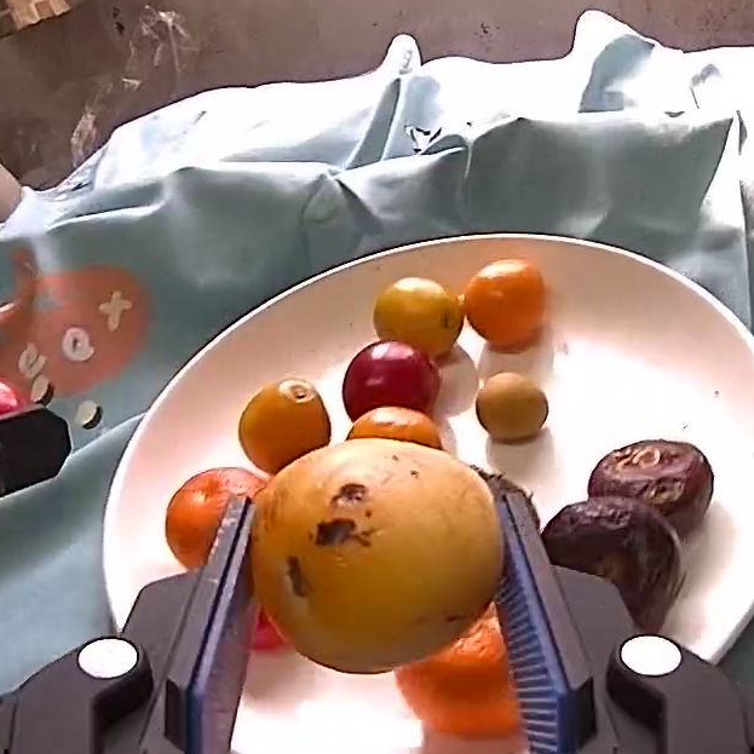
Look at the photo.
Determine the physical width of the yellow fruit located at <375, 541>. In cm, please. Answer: 3.7 centimetres
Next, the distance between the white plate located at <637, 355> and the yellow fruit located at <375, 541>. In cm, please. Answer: 22.7 centimetres
